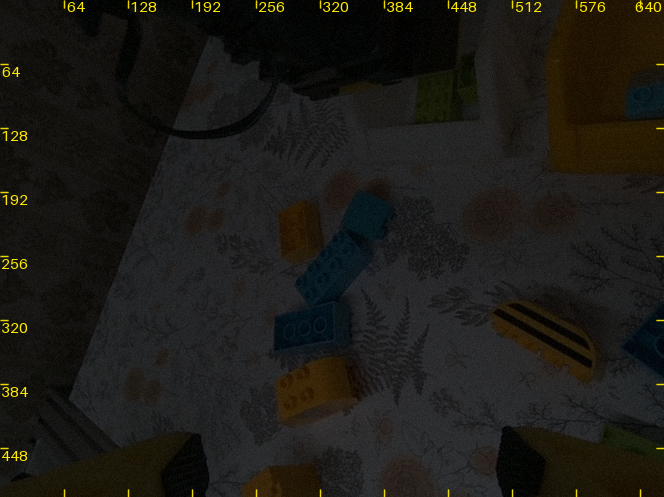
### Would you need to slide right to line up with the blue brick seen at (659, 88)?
Yes

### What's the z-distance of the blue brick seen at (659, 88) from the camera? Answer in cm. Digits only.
23.7

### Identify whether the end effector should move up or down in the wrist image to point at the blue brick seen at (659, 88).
up

